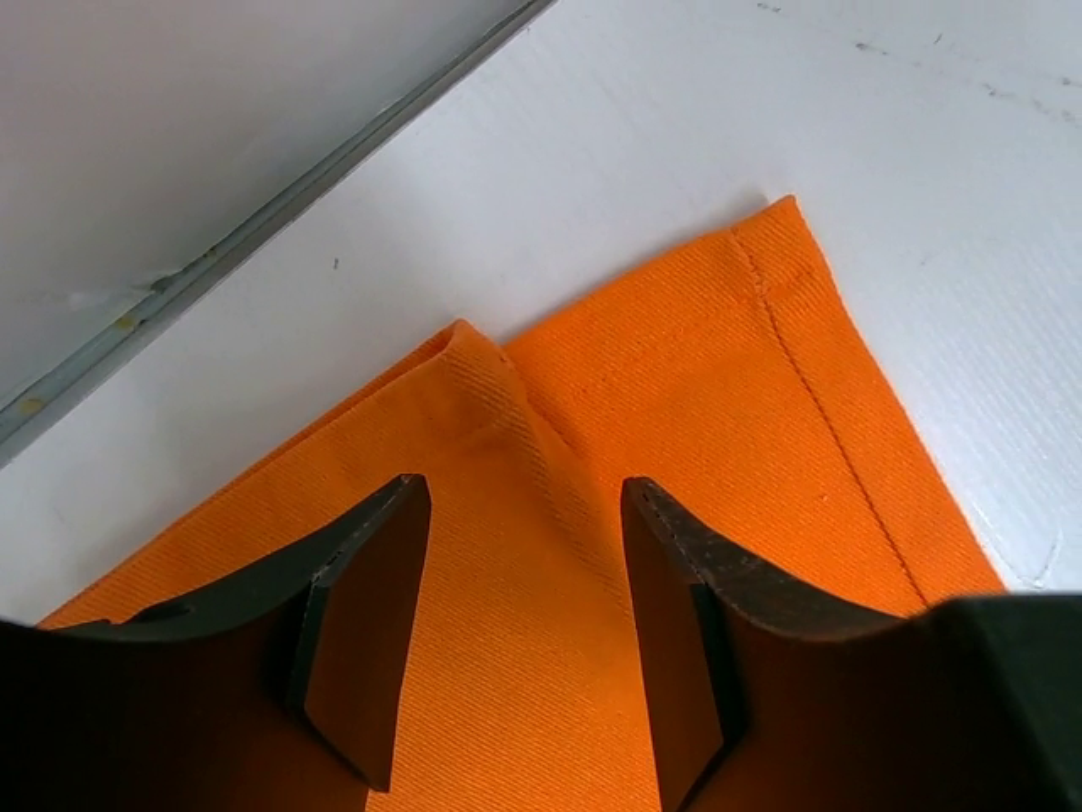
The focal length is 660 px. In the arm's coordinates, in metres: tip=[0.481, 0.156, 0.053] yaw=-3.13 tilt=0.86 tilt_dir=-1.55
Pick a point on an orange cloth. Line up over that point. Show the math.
Orange cloth: at (715, 373)
Where the gripper would land: (524, 474)
Gap right in the picture ≈ 0.051 m
Gap up in the picture ≈ 0.025 m
Picture right, in the arm's axes = (cos(yaw), sin(yaw)) = (cos(-3.13), sin(-3.13)) = (-1.000, -0.012)
Picture up, in the arm's axes = (-sin(yaw), cos(yaw)) = (0.012, -1.000)
Move = gap right * picture right + gap up * picture up = 0.051 * (-1.000, -0.012) + 0.025 * (0.012, -1.000) = (-0.051, -0.026) m
New position = tip + move = (0.481, 0.156) + (-0.051, -0.026) = (0.430, 0.130) m
Length of the move = sqrt((-0.051)^2 + (-0.026)^2) = 0.057 m
Lined up to begin with (within 0.02 m)? 0.057 >= 0.02, so no
